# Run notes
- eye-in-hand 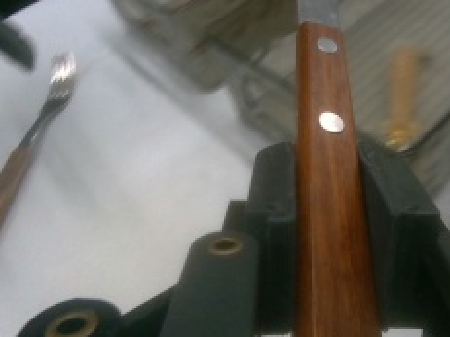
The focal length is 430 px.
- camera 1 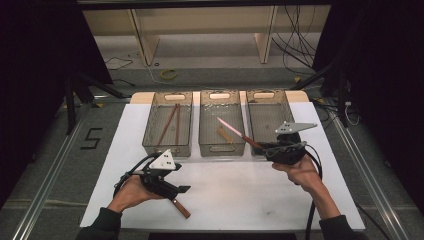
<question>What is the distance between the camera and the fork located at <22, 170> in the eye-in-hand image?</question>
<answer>33.8 centimeters</answer>
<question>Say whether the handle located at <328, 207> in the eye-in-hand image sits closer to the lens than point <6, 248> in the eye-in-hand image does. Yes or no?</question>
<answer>yes</answer>
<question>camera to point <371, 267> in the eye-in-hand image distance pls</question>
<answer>7.1 centimeters</answer>
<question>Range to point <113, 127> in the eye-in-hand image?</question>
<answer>34.9 centimeters</answer>
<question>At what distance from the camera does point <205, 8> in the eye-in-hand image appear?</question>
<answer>29.1 centimeters</answer>
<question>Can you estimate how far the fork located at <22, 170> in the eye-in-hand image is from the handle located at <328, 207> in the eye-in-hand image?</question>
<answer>31.1 centimeters</answer>
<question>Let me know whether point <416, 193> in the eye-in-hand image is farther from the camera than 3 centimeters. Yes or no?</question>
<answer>yes</answer>
